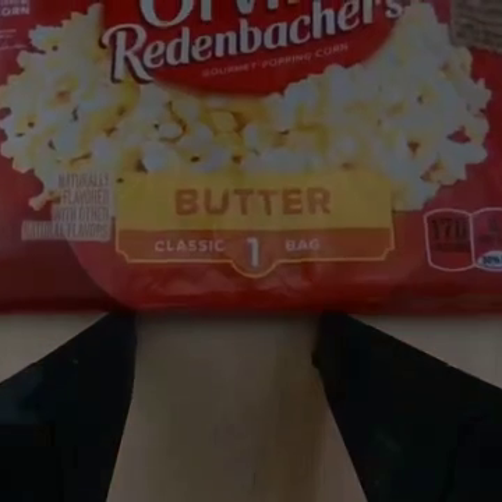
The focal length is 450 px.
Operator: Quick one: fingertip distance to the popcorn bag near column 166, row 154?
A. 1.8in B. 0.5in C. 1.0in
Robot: A
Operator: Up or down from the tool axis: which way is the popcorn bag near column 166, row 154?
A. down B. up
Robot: B
